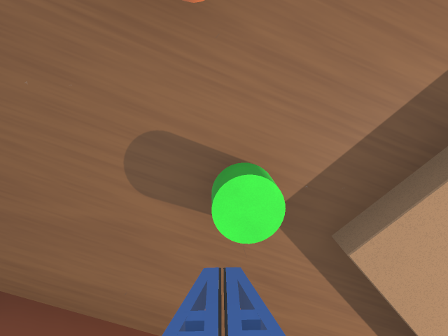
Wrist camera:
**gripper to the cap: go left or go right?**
right

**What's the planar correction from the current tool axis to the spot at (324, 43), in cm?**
right 6.5 cm, then up 8.2 cm

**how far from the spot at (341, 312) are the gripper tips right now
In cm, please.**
18.7 cm

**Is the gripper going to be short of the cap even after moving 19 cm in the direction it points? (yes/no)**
no

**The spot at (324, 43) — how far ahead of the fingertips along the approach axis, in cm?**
11.9 cm

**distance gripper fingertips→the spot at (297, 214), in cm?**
13.1 cm

